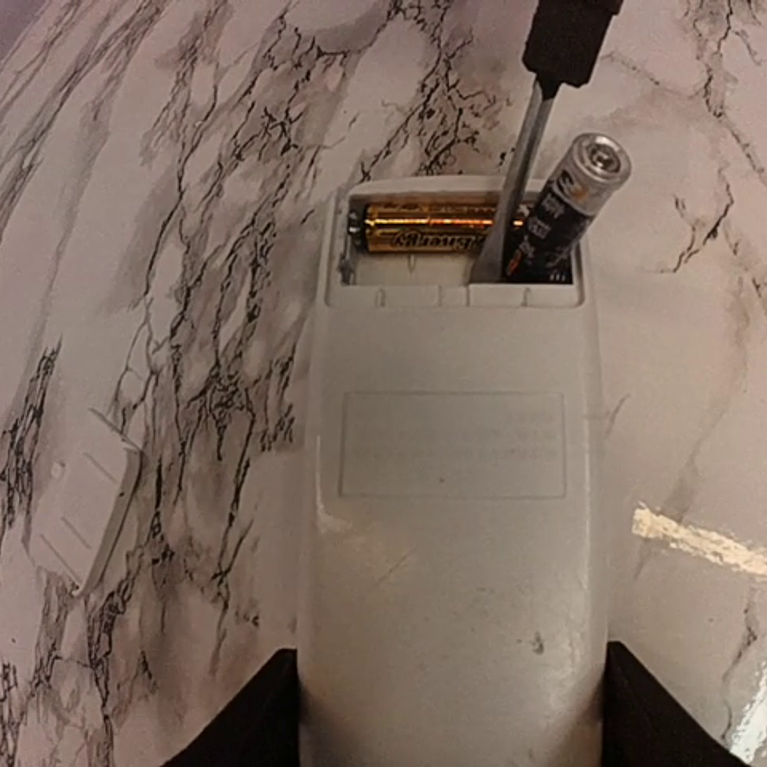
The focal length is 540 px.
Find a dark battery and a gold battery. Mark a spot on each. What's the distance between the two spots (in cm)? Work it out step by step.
Dark battery: pixel (595, 168), depth ≈ 8.1 cm
Gold battery: pixel (413, 224), depth ≈ 10.7 cm
Difference in the image plane ≈ 3.1 cm
Depth difference = 10.7 − 8.1 = 2.6 cm
Straight-line distance = √(difference in the image plane² + depth difference²) = √(3.1² + 2.6²) = 4.0 cm
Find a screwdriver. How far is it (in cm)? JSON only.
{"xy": [569, 27], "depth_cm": 7.0}
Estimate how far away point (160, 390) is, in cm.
13.9
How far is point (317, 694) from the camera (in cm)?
8.0
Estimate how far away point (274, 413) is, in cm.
12.7
